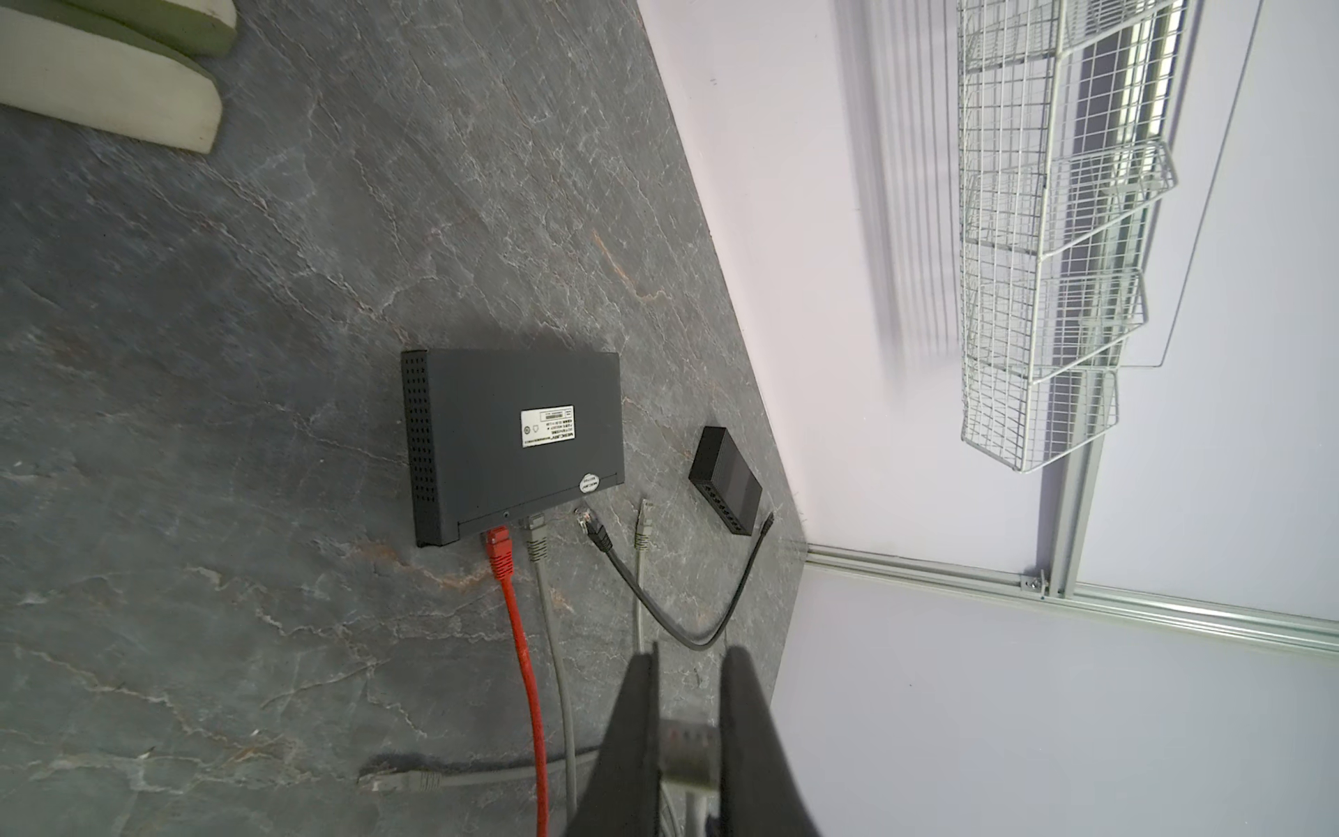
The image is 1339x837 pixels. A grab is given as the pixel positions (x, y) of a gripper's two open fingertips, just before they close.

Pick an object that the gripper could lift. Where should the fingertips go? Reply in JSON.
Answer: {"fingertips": [[607, 603], [628, 555]]}

